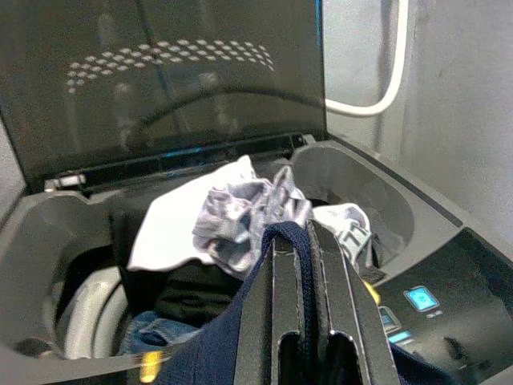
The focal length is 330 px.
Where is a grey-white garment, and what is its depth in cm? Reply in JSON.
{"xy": [236, 214], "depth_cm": 36.8}
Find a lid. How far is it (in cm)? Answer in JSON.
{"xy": [109, 80], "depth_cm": 45.2}
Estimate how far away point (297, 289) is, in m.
0.077
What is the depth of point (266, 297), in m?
0.077
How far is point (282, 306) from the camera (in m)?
0.072
